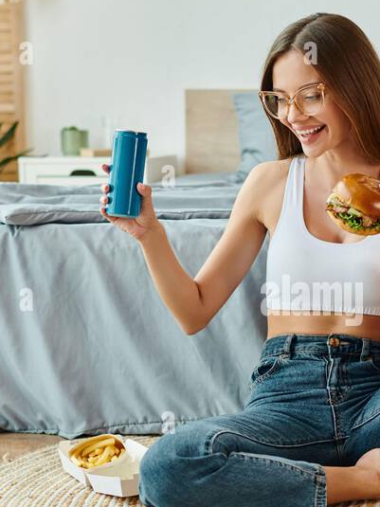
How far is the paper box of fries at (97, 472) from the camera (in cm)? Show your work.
Edges: (58, 450), (146, 450)
Physical span ≈ 17.9 cm
Apparent span = 146 − 58 = 88 px
Focal length ≈ 1170 px
Depth = focal length × physical span ÷ apparent span = 1170 × 17.9 ÷ 88 = 238.0 cm
